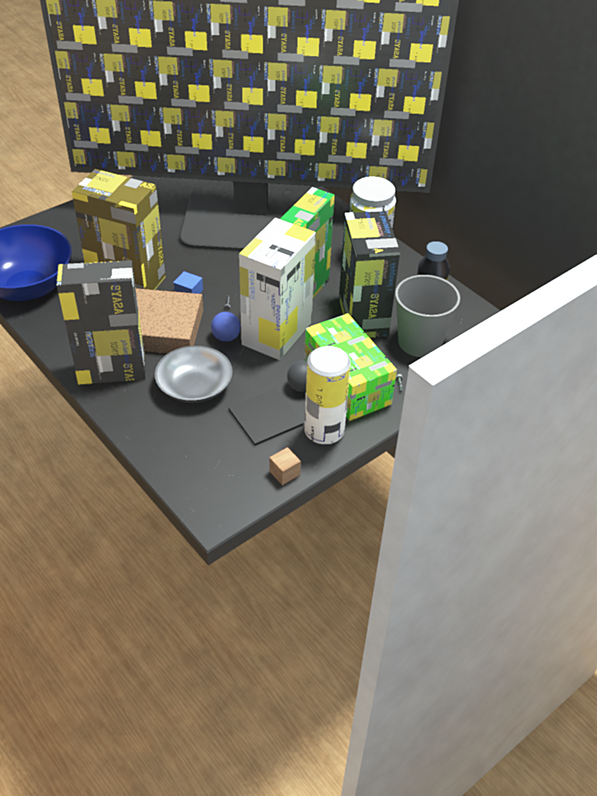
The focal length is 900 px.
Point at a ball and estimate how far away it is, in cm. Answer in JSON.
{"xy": [225, 326], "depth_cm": 128.5}
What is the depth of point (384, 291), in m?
1.266
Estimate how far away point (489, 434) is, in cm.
63.0
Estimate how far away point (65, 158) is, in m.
2.777
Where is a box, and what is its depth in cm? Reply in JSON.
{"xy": [102, 321], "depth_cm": 117.1}
